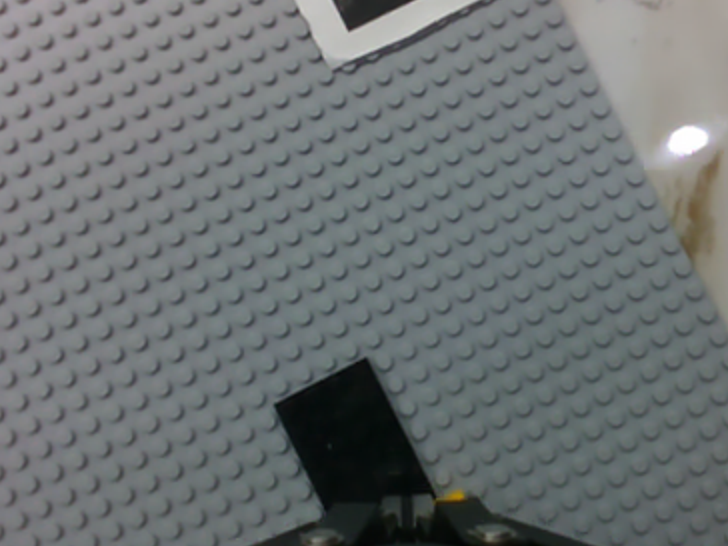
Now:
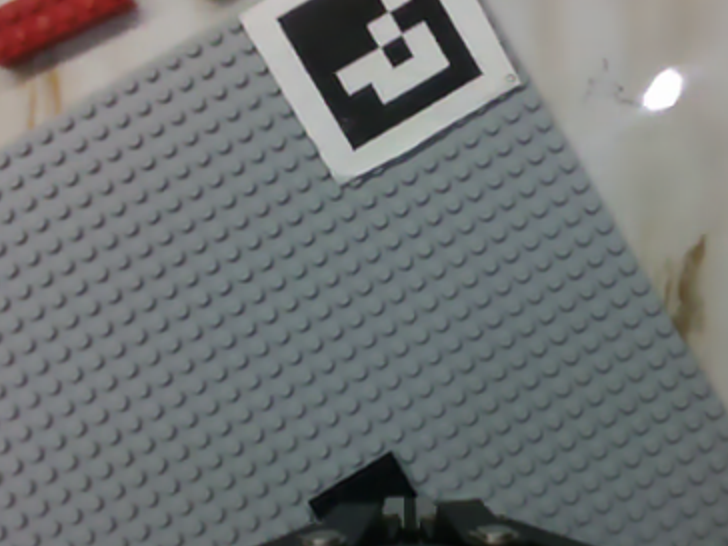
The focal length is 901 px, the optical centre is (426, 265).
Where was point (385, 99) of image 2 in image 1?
out of view
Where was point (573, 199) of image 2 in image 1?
[580, 102]
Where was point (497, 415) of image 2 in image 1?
[483, 327]
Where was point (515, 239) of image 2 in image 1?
[514, 139]
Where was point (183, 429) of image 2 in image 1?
[143, 317]
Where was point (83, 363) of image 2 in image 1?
[41, 238]
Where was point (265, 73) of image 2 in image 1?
out of view
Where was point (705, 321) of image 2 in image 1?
[715, 241]
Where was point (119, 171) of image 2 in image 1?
[96, 36]
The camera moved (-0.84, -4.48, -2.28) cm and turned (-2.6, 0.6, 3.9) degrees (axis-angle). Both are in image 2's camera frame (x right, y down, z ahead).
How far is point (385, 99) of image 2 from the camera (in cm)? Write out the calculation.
In image 1: out of view, so can't triangulate
Estimated depth ≈ 29.9 cm
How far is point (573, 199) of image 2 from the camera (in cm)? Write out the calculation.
In image 1: (580, 102)
Lens distortion: small
Corrected for the turn = (580, 102) rotated by (2.6, -0.6, -3.9) degrees = (559, 50)
Shift in y = 50 − 199 = -149 px
Pixels from centre = 50 − 265 = -215 px
Depth = (focal length × move down − pixels from centre × move ahead) ÷ shift = (901 × (-4.48) − (-215) × (-2.28)) ÷ (-149) = (-4036.48 − 490.2) ÷ (-149) = -4526.68 ÷ (-149) = 30.4 cm
